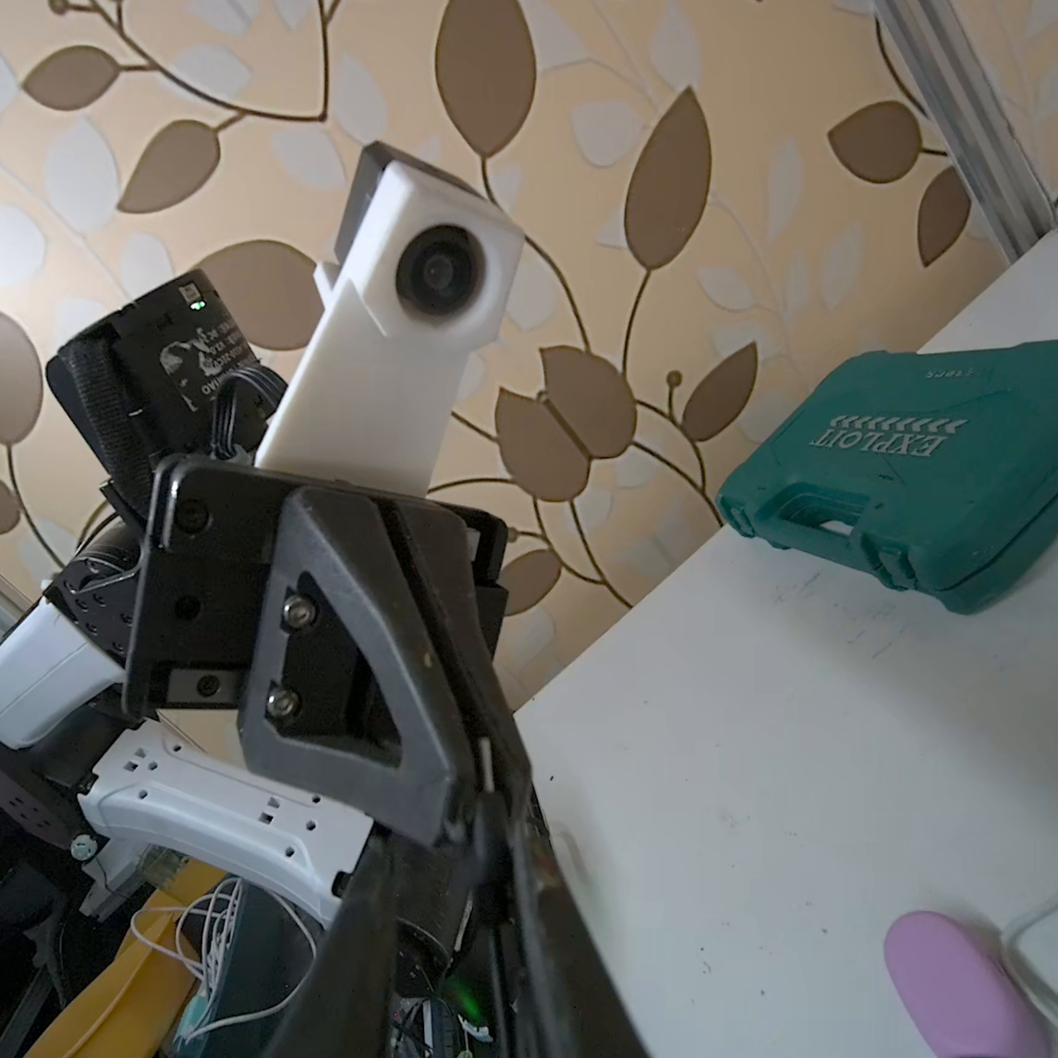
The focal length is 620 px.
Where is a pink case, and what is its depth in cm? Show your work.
Pixel: (967, 1006)
Edge pixels: (920, 1033), (1003, 970)
Span in the image = √((1003 − 920)² + (1033 − 970)²) = 104 px
True span ≈ 4.1 cm
Depth = focal length × true span / span in the image = 620 × 4.1 / 104 = 24.4 cm
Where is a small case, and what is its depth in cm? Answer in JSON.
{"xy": [924, 475], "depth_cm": 41.7}
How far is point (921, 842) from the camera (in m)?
0.319
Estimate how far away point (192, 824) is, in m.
0.388
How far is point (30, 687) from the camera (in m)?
0.311
